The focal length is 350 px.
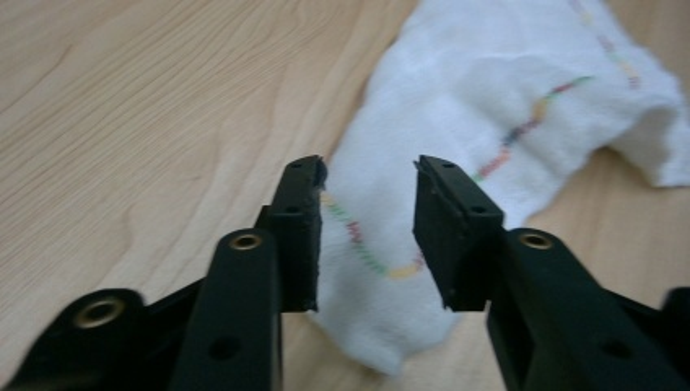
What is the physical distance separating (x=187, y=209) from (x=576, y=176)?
0.614 ft

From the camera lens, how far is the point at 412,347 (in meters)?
0.129

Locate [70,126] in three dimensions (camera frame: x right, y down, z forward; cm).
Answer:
(-12.6, -3.2, 16.0)

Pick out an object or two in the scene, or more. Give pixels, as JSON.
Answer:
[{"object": "cloth", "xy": [454, 129]}]

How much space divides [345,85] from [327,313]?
0.119 m

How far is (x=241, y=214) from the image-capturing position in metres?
0.149

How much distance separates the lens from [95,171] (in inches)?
5.93

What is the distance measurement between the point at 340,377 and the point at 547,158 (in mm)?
136

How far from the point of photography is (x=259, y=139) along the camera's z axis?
0.551 ft

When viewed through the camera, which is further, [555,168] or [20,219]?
[555,168]

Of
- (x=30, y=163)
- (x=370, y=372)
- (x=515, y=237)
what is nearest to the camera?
(x=515, y=237)

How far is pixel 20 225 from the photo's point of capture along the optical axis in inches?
5.37

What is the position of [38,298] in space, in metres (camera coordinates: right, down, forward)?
(-0.110, 0.037, 0.125)

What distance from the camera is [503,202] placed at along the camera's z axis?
162 millimetres

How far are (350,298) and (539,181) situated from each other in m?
0.107

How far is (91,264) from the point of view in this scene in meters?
0.132

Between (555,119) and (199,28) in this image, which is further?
(199,28)

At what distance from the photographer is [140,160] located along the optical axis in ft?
0.510
